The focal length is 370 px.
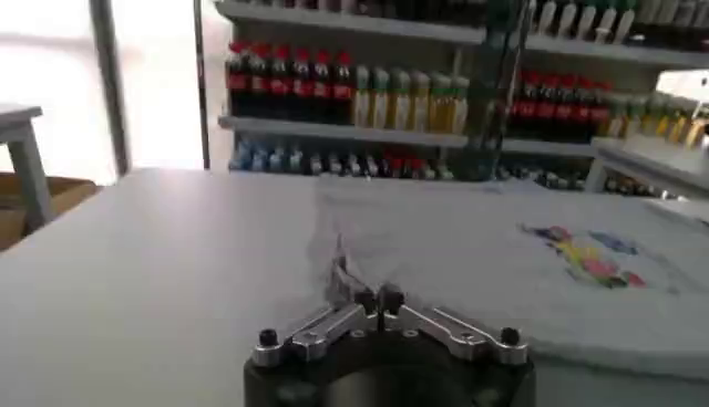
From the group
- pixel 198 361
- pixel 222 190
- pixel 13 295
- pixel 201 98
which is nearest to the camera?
pixel 198 361

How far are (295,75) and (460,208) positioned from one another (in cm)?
91.7

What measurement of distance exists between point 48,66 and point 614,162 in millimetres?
2429

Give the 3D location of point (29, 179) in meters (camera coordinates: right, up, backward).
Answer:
(-0.801, 0.070, -0.891)

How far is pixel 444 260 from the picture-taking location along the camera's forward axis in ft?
1.24

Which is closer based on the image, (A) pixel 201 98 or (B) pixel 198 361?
(B) pixel 198 361

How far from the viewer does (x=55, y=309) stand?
26.0cm

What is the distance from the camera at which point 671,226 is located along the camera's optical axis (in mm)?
535

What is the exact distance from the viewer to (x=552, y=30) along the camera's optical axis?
4.258 ft

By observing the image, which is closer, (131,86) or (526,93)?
(526,93)

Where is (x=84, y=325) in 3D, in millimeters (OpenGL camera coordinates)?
(-186, -81, -249)

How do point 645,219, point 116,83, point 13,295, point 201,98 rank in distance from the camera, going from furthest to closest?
point 116,83, point 201,98, point 645,219, point 13,295

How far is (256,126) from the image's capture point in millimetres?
1245

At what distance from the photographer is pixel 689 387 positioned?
25.0 centimetres

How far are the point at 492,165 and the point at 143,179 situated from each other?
1.08 meters

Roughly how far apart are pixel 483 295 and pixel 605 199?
433mm

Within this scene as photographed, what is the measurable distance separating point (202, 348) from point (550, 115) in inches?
57.47

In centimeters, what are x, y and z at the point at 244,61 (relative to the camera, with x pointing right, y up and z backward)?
(-37.3, 49.2, -121.8)

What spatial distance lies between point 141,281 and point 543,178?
148.4 cm

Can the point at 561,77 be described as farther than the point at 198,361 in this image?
Yes

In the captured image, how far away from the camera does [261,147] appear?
148.1 centimetres

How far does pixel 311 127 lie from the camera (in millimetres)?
1256

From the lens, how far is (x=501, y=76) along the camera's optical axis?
45.49 inches
